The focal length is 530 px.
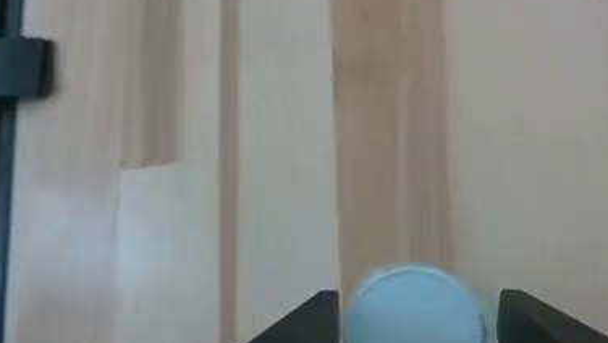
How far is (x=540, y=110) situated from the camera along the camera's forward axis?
0.525 feet

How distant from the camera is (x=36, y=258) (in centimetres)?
23.2

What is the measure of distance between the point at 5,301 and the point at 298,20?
0.552 feet

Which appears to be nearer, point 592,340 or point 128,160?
point 592,340

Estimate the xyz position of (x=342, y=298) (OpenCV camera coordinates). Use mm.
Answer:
(13, 42, 173)

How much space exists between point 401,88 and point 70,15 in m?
0.16

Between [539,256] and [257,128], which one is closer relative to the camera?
[539,256]

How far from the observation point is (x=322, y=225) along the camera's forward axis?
182 mm

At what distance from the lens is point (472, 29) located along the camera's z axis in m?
0.17

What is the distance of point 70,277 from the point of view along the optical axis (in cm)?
22.3

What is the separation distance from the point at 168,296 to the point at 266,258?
1.68 inches

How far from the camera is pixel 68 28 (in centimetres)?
24.9

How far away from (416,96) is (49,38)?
16.9 centimetres

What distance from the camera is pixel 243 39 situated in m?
0.21

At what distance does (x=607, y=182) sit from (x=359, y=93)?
0.283 ft

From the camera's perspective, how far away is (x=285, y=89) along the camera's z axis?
0.20 meters

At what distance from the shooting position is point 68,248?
227mm

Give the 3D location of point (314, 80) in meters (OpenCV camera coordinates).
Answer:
(0.005, -0.033, 0.196)

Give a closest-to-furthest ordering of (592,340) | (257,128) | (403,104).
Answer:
(592,340), (403,104), (257,128)

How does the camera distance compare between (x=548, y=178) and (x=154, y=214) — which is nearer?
(x=548, y=178)

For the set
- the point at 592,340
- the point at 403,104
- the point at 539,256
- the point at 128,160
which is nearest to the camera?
the point at 592,340

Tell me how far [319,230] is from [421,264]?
38 mm

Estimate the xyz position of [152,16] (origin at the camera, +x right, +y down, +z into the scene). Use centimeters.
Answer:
(-6.1, -6.3, 23.3)
